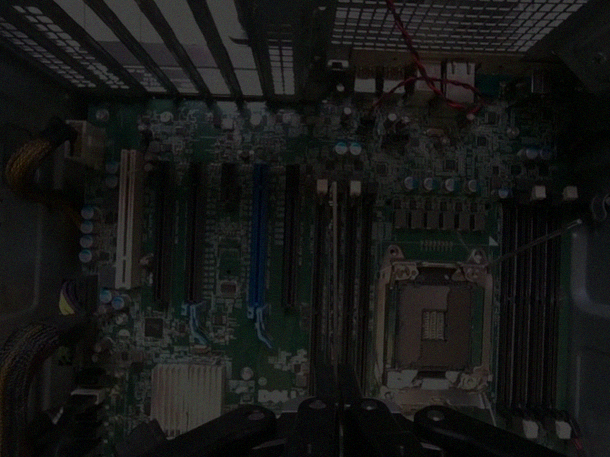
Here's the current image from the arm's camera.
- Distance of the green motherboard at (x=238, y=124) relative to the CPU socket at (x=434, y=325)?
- 18.4 centimeters
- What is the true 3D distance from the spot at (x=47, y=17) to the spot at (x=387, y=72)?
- 17.7 centimeters
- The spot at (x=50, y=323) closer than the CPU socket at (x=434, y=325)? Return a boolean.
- true
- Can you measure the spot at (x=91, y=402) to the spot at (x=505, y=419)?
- 26.4 centimeters
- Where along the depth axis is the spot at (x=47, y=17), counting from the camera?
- 15.7 centimeters
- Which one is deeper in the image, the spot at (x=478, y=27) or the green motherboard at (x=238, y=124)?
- the green motherboard at (x=238, y=124)
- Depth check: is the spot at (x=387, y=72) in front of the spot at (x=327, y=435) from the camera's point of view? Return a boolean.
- false
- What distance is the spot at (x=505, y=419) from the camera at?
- 24.3 centimeters
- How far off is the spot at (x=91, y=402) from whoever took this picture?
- 22.9 centimeters
